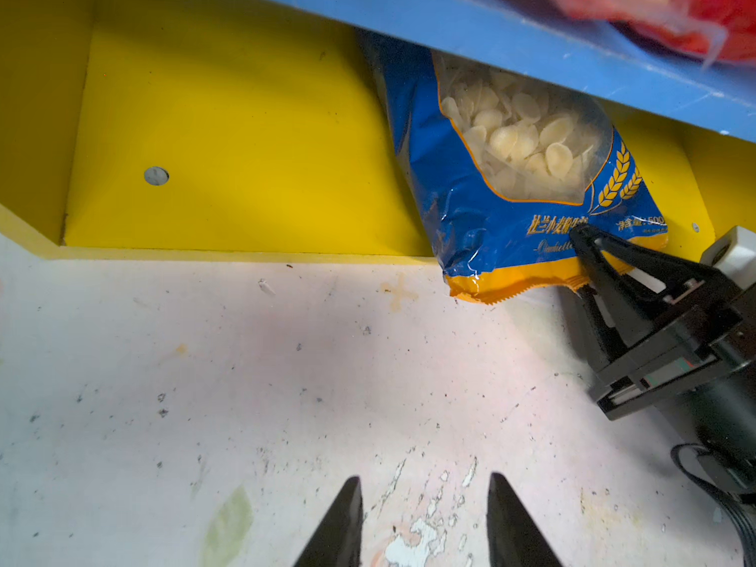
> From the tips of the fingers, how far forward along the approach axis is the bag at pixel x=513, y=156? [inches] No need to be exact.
6 in
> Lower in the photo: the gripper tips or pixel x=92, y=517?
pixel x=92, y=517
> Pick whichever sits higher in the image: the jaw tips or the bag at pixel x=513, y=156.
the bag at pixel x=513, y=156
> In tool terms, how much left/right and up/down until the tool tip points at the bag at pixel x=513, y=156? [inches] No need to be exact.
2 in to the right and 3 in up
